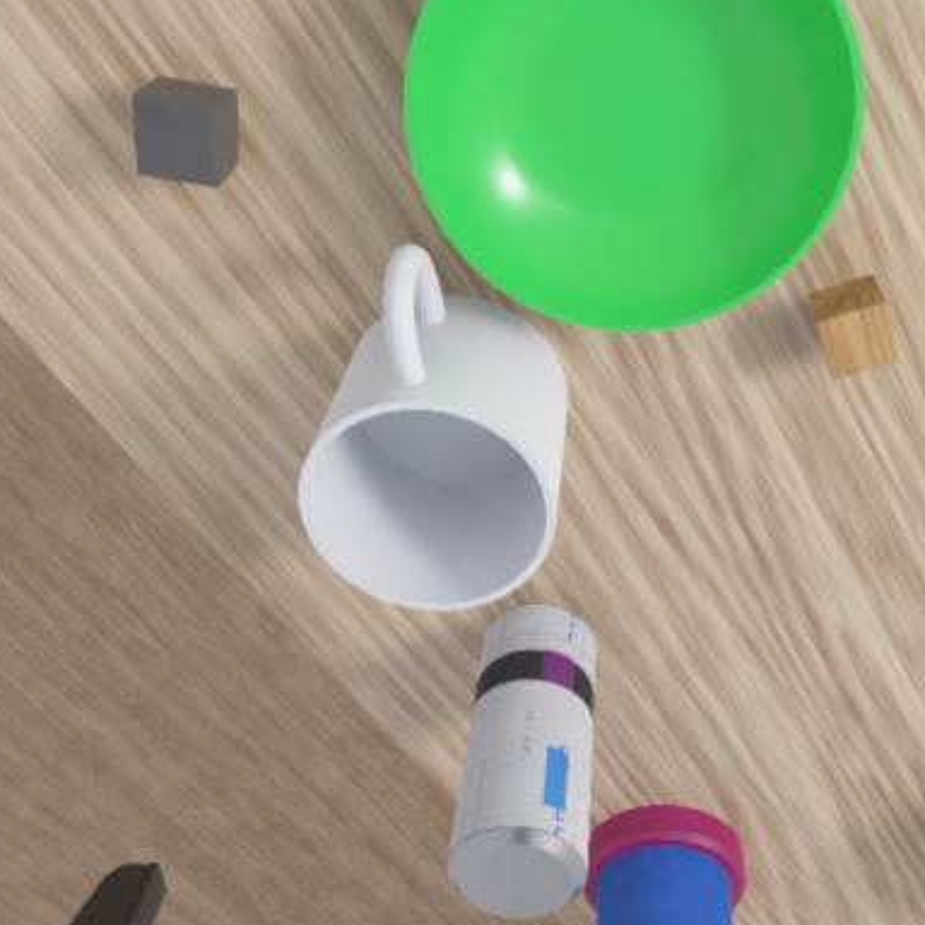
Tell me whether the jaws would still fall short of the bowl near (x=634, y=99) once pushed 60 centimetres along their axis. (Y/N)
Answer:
N
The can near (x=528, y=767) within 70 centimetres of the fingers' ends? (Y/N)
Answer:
Y
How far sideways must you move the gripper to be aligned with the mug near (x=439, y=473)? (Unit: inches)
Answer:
left by 2.9
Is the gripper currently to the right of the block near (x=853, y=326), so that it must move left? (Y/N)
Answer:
N
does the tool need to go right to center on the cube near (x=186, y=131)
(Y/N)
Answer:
N
